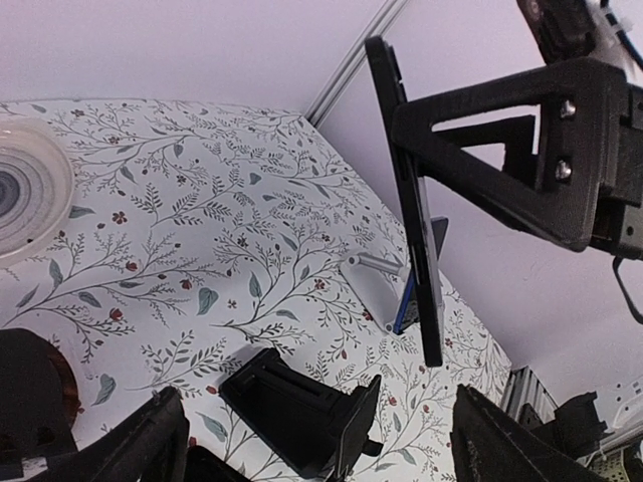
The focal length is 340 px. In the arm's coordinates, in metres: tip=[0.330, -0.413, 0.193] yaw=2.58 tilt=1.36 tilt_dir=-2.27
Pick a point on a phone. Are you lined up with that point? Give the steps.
Phone: at (407, 201)
Spot straight below the gripper: (180, 472)
Gap right in the picture ≈ 0.011 m
Gap up in the picture ≈ 0.066 m
Picture right, in the arm's axes = (cos(yaw), sin(yaw)) = (cos(2.58), sin(2.58)) = (-0.846, 0.533)
Picture up, in the arm's axes = (-sin(yaw), cos(yaw)) = (-0.533, -0.846)
Move = gap right × picture right + gap up × picture up = 0.011 × (-0.846, 0.533) + 0.066 × (-0.533, -0.846) = (-0.044, -0.050) m
New position = tip + move = (0.330, -0.413) + (-0.044, -0.050) = (0.286, -0.463) m
Distance to move = √((-0.044)² + (-0.050)²) = 0.067 m
Lined up (within 0.02 m)? 0.067 ≥ 0.02, so no
